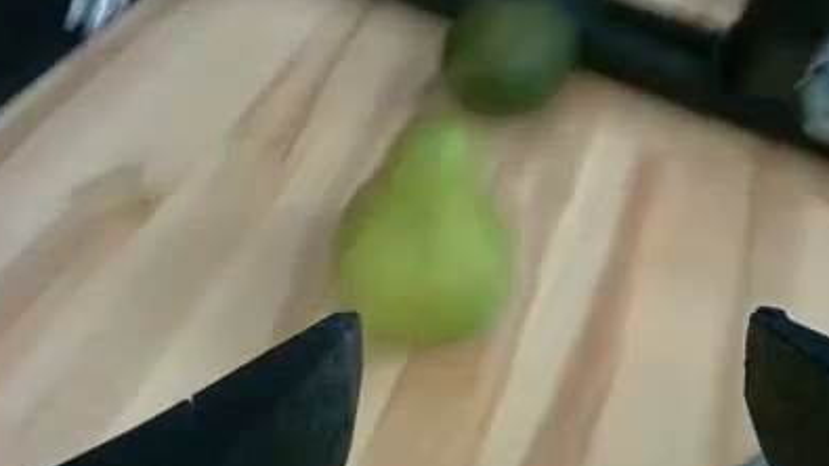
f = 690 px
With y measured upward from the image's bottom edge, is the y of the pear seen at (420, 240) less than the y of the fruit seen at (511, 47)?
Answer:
Yes
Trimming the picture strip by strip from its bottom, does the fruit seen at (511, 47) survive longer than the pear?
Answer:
Yes
